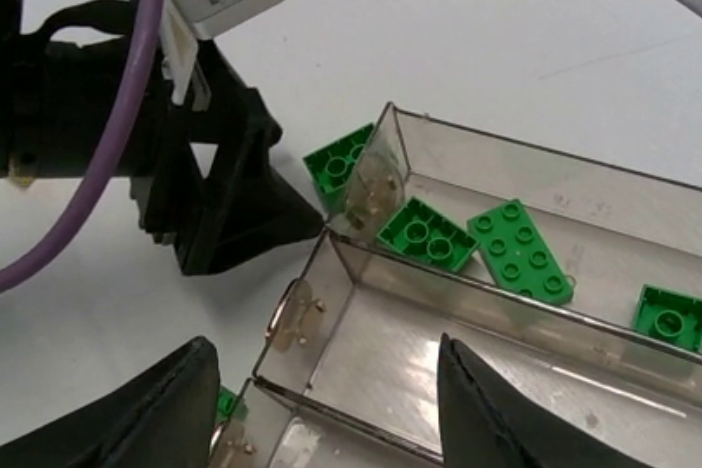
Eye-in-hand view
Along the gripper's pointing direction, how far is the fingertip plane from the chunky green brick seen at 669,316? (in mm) 110
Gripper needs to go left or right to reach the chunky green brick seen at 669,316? right
